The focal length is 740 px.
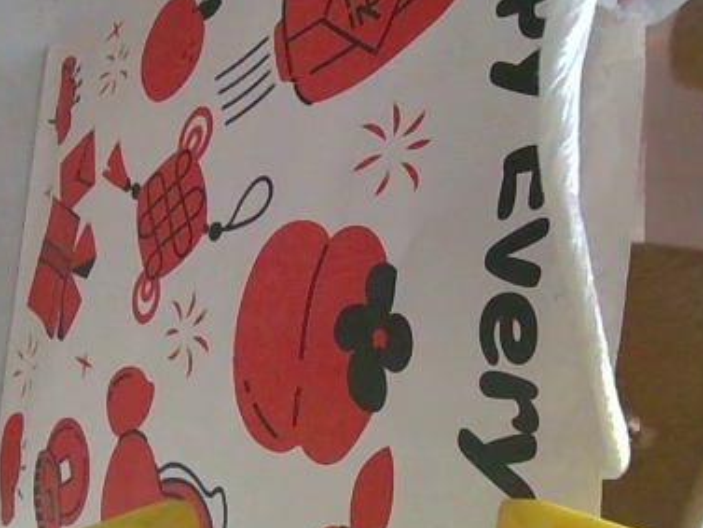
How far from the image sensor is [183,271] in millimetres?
190

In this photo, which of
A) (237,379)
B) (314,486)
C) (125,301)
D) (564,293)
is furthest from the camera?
(125,301)

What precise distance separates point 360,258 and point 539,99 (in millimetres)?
46

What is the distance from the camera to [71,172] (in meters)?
0.268

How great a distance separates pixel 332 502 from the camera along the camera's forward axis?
0.135 meters

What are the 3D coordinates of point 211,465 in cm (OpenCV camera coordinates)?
(-3.2, 4.5, 16.5)

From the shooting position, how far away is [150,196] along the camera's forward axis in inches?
8.34

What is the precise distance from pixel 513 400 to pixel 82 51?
24.2cm

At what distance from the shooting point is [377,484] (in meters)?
0.129

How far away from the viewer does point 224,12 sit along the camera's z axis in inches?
8.13

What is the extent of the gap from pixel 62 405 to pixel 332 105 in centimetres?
13.8

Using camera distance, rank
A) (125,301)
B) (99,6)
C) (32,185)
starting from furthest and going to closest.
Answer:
(99,6) > (32,185) > (125,301)

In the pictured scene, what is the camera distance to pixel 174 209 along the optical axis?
0.654ft

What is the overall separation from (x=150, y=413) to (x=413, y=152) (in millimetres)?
100

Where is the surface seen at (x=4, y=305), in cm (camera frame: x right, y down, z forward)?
(-14.3, 1.7, 29.8)

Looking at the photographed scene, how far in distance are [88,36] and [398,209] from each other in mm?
204

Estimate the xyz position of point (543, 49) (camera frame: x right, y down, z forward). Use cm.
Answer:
(3.0, -3.4, 11.6)

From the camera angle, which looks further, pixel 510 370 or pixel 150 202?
pixel 150 202

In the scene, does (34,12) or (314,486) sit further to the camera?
(34,12)

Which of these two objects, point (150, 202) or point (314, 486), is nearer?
point (314, 486)

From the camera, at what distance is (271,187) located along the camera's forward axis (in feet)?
0.550

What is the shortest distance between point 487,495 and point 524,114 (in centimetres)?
6.1

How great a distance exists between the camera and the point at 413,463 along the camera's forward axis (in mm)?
124
